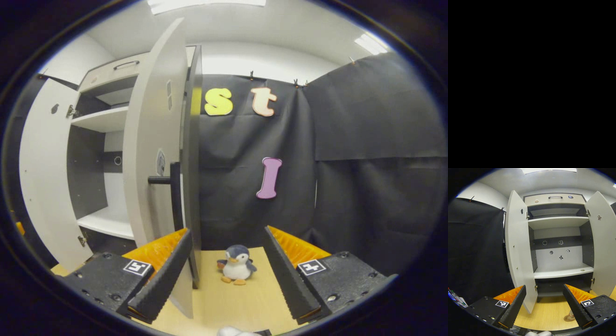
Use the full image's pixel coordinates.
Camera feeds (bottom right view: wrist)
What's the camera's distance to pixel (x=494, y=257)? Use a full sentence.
Pixel (x=494, y=257) lies at roughly 32.3 in from the camera.
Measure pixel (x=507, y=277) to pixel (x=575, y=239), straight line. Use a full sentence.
Going straight from pixel (x=507, y=277) to pixel (x=575, y=239) covers 39.0 in.
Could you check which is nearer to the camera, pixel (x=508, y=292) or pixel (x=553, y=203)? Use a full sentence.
Checking pixel (x=508, y=292) against pixel (x=553, y=203), the one with less depth is pixel (x=508, y=292).
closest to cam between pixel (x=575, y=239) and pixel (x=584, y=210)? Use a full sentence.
Between pixel (x=575, y=239) and pixel (x=584, y=210), the one that comes first in depth is pixel (x=584, y=210).
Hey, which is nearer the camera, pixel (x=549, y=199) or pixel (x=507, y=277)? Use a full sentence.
Checking pixel (x=549, y=199) against pixel (x=507, y=277), the one with less depth is pixel (x=549, y=199).
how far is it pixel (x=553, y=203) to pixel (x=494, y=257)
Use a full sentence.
distance from pixel (x=553, y=203) to pixel (x=494, y=257) is roughly 33.9 in
